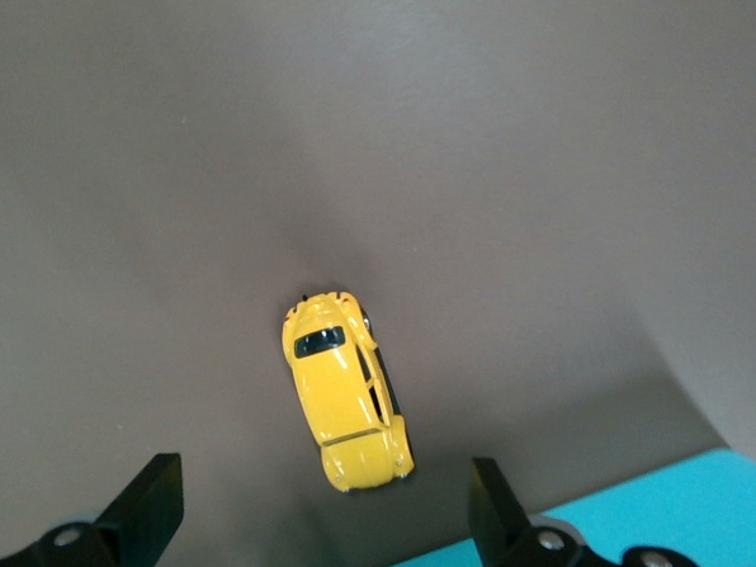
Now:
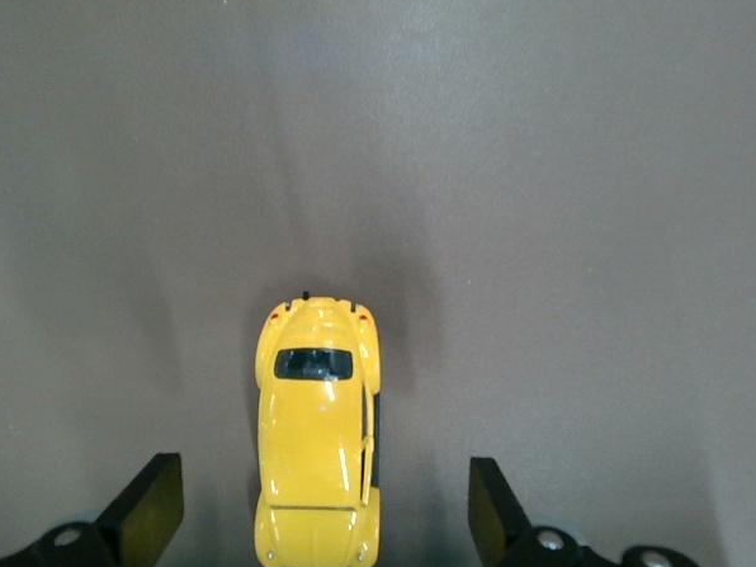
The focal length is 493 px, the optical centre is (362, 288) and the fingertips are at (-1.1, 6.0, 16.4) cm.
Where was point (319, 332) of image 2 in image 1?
[317, 320]
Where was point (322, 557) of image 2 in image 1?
[372, 470]
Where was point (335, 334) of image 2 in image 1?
[328, 317]
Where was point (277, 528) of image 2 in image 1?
[335, 459]
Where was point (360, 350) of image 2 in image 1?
[350, 322]
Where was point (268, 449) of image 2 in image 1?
[309, 408]
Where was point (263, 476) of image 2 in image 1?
[312, 426]
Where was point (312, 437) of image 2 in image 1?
[335, 391]
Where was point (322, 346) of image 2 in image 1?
[322, 328]
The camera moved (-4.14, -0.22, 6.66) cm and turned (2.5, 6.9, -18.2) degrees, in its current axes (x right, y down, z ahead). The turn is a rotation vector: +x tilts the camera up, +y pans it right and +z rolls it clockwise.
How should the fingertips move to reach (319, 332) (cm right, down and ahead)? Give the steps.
Match in image 1: (317, 320)
Lens distortion: small
Corrected for the turn = (317, 320) rotated by (-2.5, -6.9, 18.2) degrees = (245, 317)
Disparity in x = 245 − 319 = -74 px
Pixels from centre = 245 − 362 = -117 px
Depth = (focal length × move right − pixels from centre × move ahead) ÷ disparity = (493 × (-4.14) − (-117) × 6.66) ÷ (-74) = (-2041.02 − (-779.22)) ÷ (-74) = -1261.8 ÷ (-74) = 17.1 cm
Right of the camera = (x − centre x) × depth ÷ focal length = (319 − 362) × 17.1 ÷ 493 = -1.5 cm
Down from the camera = (y − centre y) × depth ÷ focal length = (332 − 288) × 17.1 ÷ 493 = 1.5 cm
Offset = (right, down, depth) − fingertips = (-1.5, 1.5, 17.1) − (-1.1, 6.0, 16.4) = (-0.4, -4.5, 0.7) cm
Between the fingers? no
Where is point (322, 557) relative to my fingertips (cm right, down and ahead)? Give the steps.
Match in image 1: (372, 470)
Lens distortion: small
Corrected for the turn = (372, 470) rotated by (-2.5, -6.9, 18.2) degrees = (250, 481)
Disparity in y = 481 − 557 = -76 px
Pixels from centre = 481 − 288 = 193 px
Depth = (focal length × move down − pixels from centre × move ahead) ÷ disparity = (493 × (-0.22) − 193 × 6.66) ÷ (-76) = (-108.46 − 1285.38) ÷ (-76) = -1393.84 ÷ (-76) = 18.3 cm
Right of the camera = (x − centre x) × depth ÷ focal length = (322 − 362) × 18.3 ÷ 493 = -1.5 cm
Down from the camera = (y − centre y) × depth ÷ focal length = (557 − 288) × 18.3 ÷ 493 = 10.0 cm
Offset = (right, down, depth) − fingertips = (-1.5, 10.0, 18.3) − (-1.1, 6.0, 16.4) = (-0.4, 4.0, 1.9) cm
Between the fingers? no
